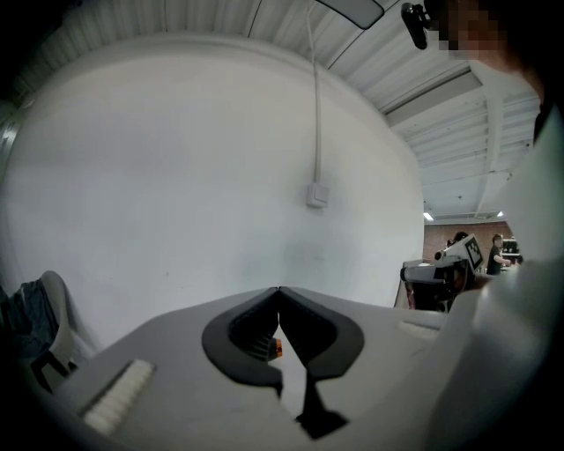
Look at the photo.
The camera is separated from the point at (275, 110) by 19.2 inches.
Along the camera's viewing axis, the point at (337, 196) is 23.5 inches out.
The z-distance from the camera to the point at (352, 223) is 25.0 inches.
Between the point at (204, 205) and the point at (345, 124), the object deeper in the scene is the point at (345, 124).
The distance between the lens and the point at (234, 178) is 16.6 inches.
The distance between the lens and the point at (234, 166) is 16.6 inches.
In the real scene, the point at (234, 178) and the point at (352, 223) are separated by 22.9 inches, point to point.
